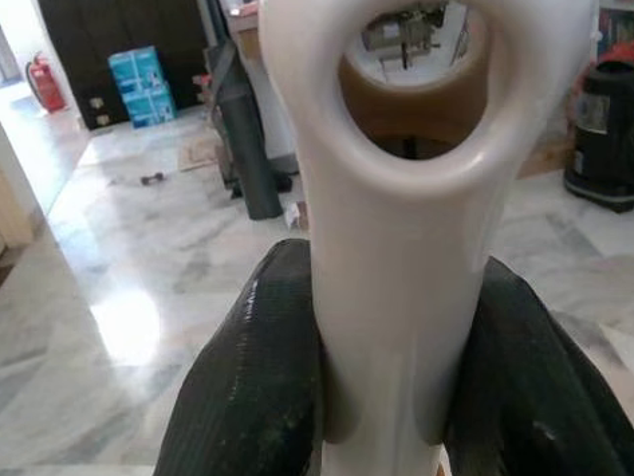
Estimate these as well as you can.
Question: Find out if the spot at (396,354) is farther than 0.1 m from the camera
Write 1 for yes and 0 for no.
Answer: 0

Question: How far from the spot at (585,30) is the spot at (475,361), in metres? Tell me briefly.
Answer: Approximately 0.043 m.

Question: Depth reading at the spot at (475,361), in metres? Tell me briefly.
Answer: Estimated at 0.070 m.

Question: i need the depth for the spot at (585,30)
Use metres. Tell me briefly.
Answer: Roughly 0.063 m.

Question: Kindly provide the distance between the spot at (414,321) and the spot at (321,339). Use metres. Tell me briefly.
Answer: roughly 0.013 m

